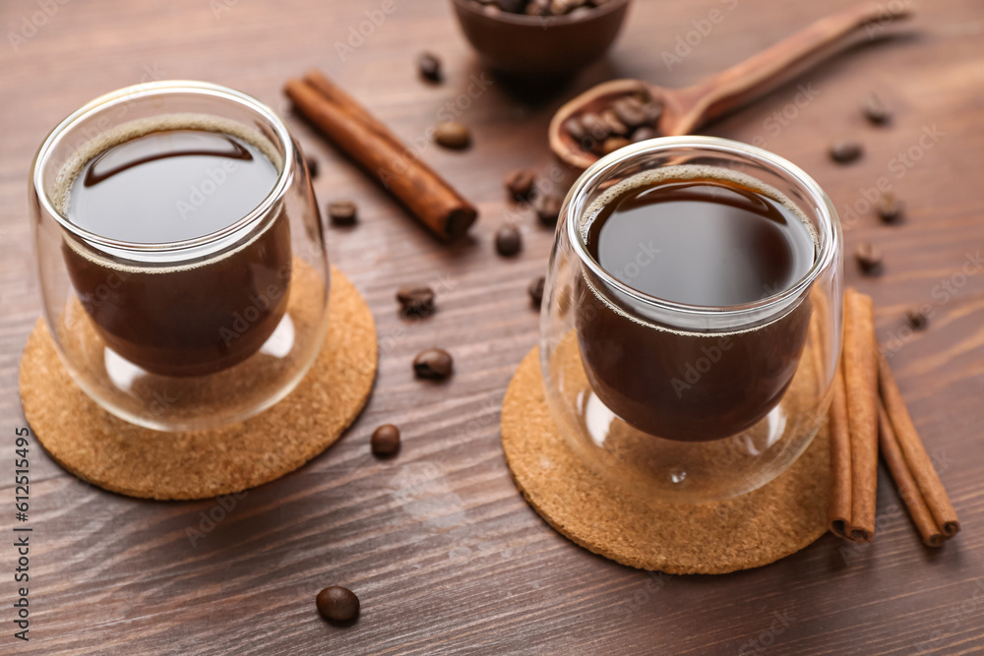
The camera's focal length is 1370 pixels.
Would the double-walled glass cup at pixel (682,352) go between two walls 3.7 centimeters apart? Reply YES or NO.
NO

Would the black coffee at pixel (693,269) go between two walls 10 centimeters apart? Reply YES or NO.
YES

What is the real-world size of the glass cup rim at pixel (707,147) at its longest?
close to 7.1 centimeters

Before I go further, how long is the round cork coaster at pixel (209,448)?
It measures roughly 9.4 centimeters.

